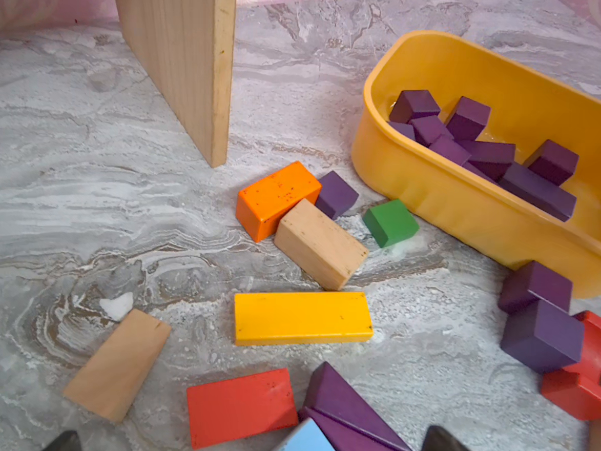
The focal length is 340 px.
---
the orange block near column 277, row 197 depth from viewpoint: 25.4cm.
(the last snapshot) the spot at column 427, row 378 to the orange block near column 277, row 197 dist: 15.4cm.
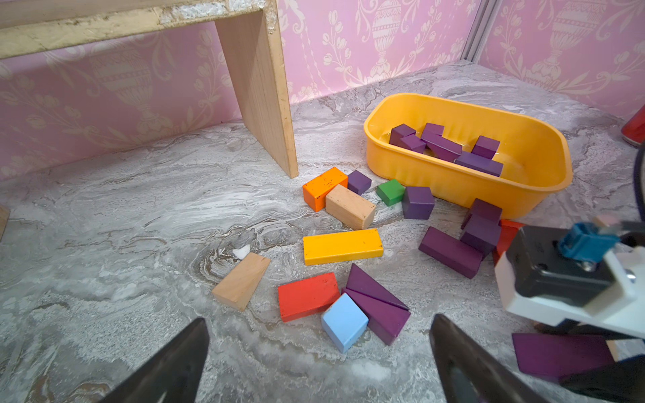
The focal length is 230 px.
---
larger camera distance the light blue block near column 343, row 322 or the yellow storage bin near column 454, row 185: The yellow storage bin.
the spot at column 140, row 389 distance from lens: 6.2cm.
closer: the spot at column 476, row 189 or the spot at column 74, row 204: The spot at column 476, row 189.
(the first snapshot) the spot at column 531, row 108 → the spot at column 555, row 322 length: 19.9cm.
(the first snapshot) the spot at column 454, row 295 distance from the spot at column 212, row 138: 21.7cm.
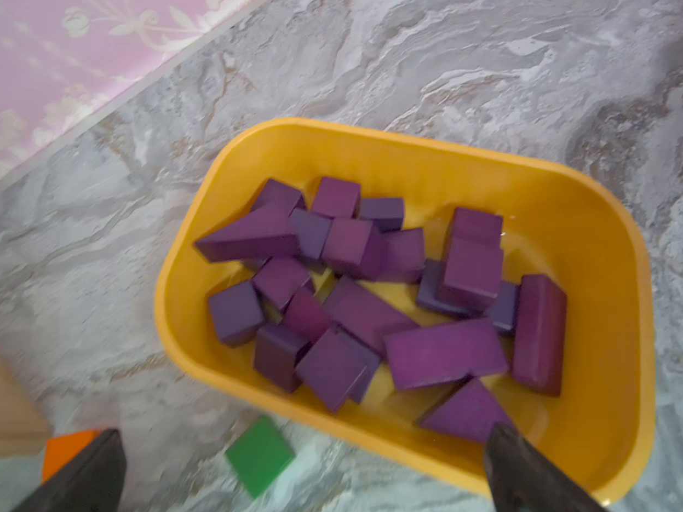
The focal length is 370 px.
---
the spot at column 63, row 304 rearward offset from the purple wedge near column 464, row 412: 6.4cm.
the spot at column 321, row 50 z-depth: 35.7cm.
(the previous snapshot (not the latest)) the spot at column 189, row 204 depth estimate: 33.4cm.
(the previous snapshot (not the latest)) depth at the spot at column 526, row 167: 33.8cm.
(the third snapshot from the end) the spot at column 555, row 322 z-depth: 24.8cm.
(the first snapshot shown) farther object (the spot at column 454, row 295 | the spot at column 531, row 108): The spot at column 531, row 108.
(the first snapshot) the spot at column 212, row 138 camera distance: 26.7cm.
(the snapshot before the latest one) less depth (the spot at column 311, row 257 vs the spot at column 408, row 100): The spot at column 311, row 257.
